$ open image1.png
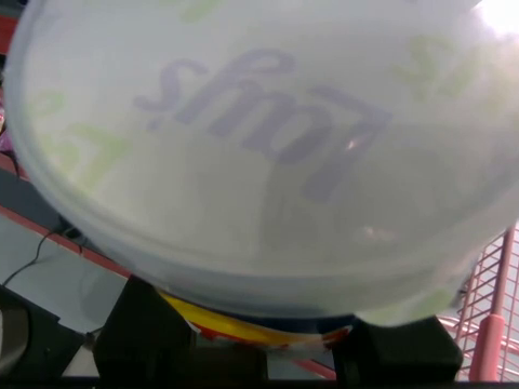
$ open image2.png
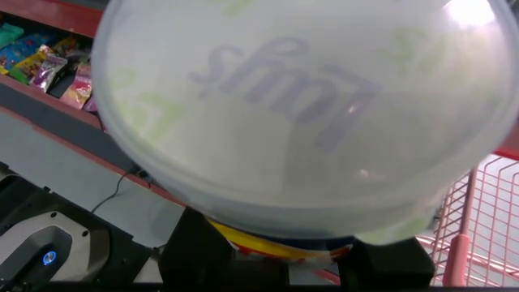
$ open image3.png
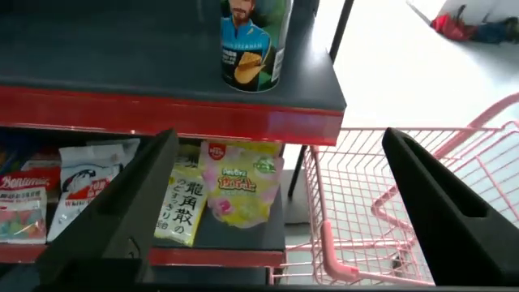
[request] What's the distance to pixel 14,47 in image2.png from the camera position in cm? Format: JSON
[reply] {"value_cm": 99.7}
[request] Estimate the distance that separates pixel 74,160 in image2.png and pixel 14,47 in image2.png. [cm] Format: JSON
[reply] {"value_cm": 54.1}
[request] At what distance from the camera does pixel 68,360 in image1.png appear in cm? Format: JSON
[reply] {"value_cm": 30.8}
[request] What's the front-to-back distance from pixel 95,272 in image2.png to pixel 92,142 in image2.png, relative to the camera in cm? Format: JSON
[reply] {"value_cm": 96.1}
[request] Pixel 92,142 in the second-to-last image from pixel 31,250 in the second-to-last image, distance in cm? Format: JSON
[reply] {"value_cm": 108.2}
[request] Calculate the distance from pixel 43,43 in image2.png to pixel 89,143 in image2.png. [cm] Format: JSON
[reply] {"value_cm": 47.1}
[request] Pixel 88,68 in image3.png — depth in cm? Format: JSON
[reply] {"value_cm": 28.7}
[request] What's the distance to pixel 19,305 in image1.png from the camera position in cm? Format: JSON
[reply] {"value_cm": 33.1}
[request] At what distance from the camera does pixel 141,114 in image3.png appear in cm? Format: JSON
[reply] {"value_cm": 27.2}
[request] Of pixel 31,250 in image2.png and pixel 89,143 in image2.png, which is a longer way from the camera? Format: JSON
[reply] {"value": "pixel 89,143 in image2.png"}
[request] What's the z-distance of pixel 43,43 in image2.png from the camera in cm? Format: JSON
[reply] {"value_cm": 99.7}
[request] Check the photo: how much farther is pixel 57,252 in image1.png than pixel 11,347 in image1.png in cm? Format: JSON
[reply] {"value_cm": 87.2}
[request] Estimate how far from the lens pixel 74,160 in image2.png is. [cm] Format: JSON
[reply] {"value_cm": 131.2}
